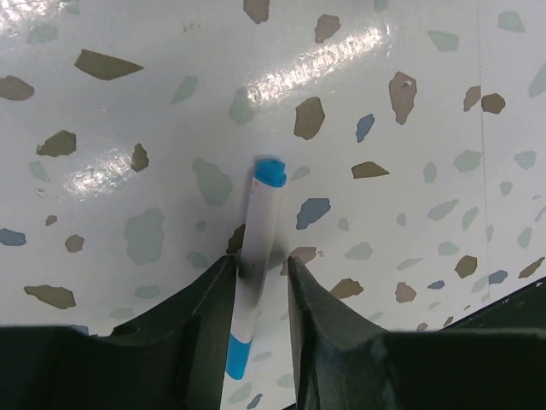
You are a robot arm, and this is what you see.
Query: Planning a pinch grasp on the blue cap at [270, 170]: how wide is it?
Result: approximately 0.012 metres
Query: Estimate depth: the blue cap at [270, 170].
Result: approximately 0.127 metres
